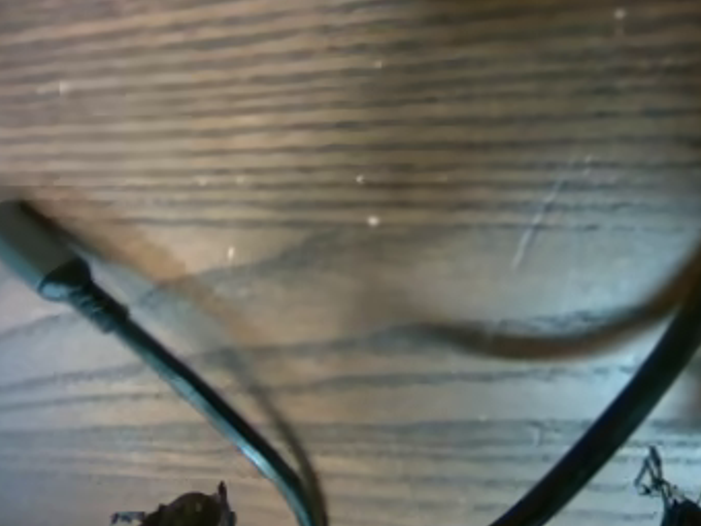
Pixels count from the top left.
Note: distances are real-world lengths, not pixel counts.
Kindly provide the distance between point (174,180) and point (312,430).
Straight line: 5.8 cm.

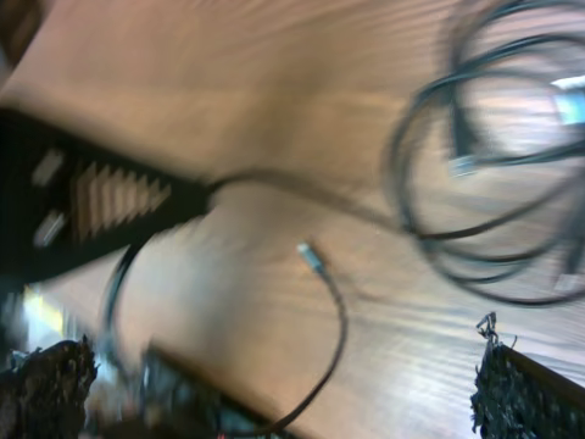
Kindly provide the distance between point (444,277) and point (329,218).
Straight line: 11.5 cm.

